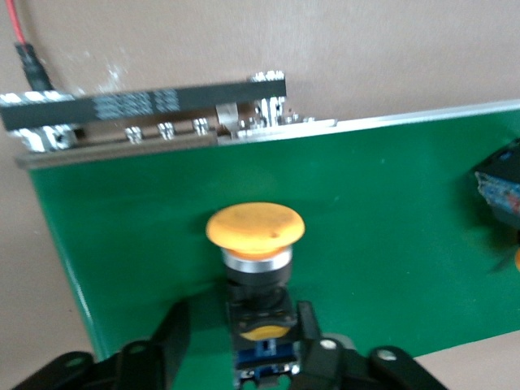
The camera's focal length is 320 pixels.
Operator: The yellow-capped button at x=253, y=229: lateral and vertical shift needed to align the TCP in cm? Leave out the unit. Use signs: + is right and up.
Robot: 0.7, 5.3
